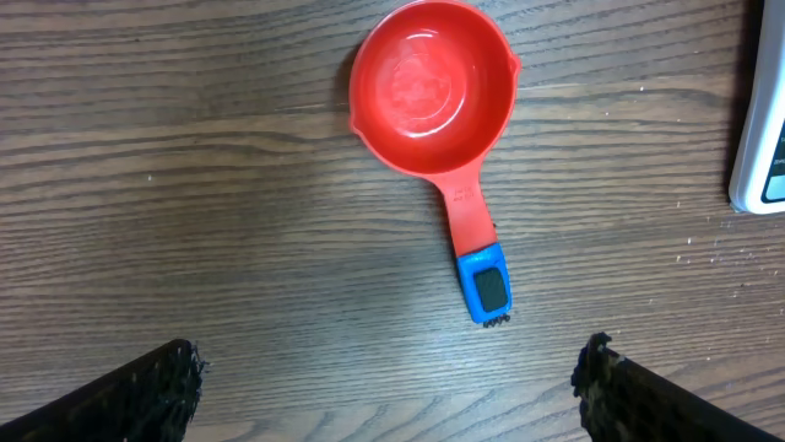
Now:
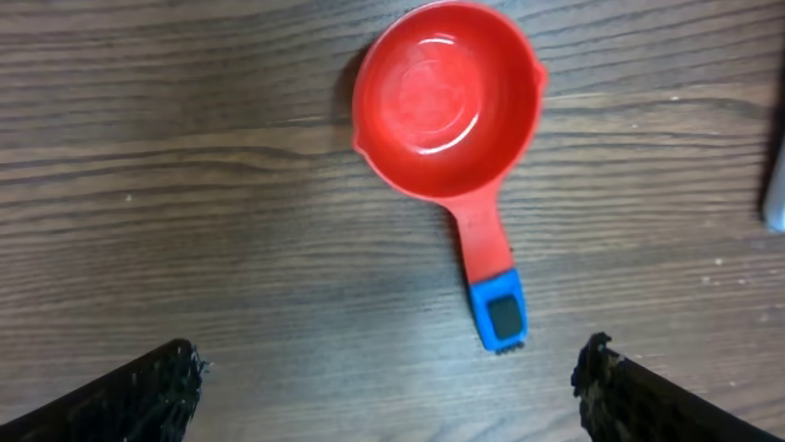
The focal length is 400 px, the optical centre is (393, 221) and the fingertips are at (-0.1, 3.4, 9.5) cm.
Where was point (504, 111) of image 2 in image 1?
[485, 98]
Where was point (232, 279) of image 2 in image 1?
[241, 254]
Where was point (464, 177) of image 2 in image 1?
[450, 157]
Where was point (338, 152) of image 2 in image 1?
[338, 137]
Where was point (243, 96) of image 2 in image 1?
[253, 86]
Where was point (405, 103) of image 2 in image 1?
[397, 92]
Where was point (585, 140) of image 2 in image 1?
[561, 127]
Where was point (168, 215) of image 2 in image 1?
[185, 194]
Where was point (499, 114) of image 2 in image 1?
[481, 101]
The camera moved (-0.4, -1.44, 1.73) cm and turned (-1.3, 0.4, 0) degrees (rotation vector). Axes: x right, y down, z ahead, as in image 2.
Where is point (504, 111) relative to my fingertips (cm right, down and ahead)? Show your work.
Match in image 1: (485, 98)
Lens distortion: small
Without the rotation = (485, 98) rotated by (1.3, -0.4, 0) degrees = (483, 88)
Shift in y = 88 − 111 = -23 px
Pixels from centre = 88 − 221 = -133 px
Depth = (focal length × move down − pixels from centre × move ahead) ÷ shift = (400 × (-1.44) − (-133) × 1.73) ÷ (-23) = (-576 − (-230.09)) ÷ (-23) = -345.91 ÷ (-23) = 15.0 cm
Right of the camera = (x − centre x) × depth ÷ focal length = (504 − 393) × 15.0 ÷ 400 = 4.2 cm
Down from the camera = (y − centre y) × depth ÷ focal length = (111 − 221) × 15.0 ÷ 400 = -4.1 cm
Offset = (right, down, depth) − fingertips = (4.2, -4.1, 15.0) − (-0.1, 3.4, 9.5) = (4.3, -7.5, 5.5) cm
Between the fingers? no
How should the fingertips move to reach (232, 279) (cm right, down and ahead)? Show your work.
Match in image 1: (241, 254)
Lens distortion: small
Without the rotation = (241, 254) rotated by (1.3, -0.4, 0) degrees = (238, 245)
Shift in y = 245 − 279 = -34 px
Pixels from centre = 245 − 221 = 24 px
Depth = (focal length × move down − pixels from centre × move ahead) ÷ shift = (400 × (-1.44) − 24 × 1.73) ÷ (-34) = (-576 − 41.52) ÷ (-34) = -617.52 ÷ (-34) = 18.2 cm
Right of the camera = (x − centre x) × depth ÷ focal length = (232 − 393) × 18.2 ÷ 400 = -7.3 cm
Down from the camera = (y − centre y) × depth ÷ focal length = (279 − 221) × 18.2 ÷ 400 = 2.6 cm
Offset = (right, down, depth) − fingertips = (-7.3, 2.6, 18.2) − (-0.1, 3.4, 9.5) = (-7.2, -0.8, 8.7) cm
Between the fingers? no
